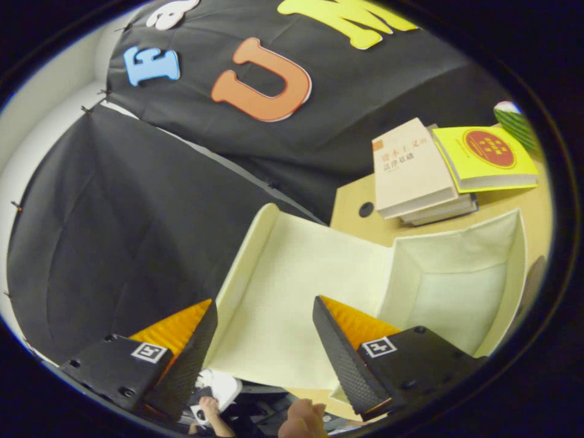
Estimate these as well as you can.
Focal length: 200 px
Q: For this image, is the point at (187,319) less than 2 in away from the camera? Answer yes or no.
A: No
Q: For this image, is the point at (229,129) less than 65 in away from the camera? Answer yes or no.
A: Yes
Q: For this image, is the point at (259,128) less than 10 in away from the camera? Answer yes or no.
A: No
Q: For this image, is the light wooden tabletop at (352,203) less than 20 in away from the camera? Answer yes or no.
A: No
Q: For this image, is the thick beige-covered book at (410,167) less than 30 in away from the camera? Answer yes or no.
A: Yes
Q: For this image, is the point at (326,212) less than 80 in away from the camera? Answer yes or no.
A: Yes
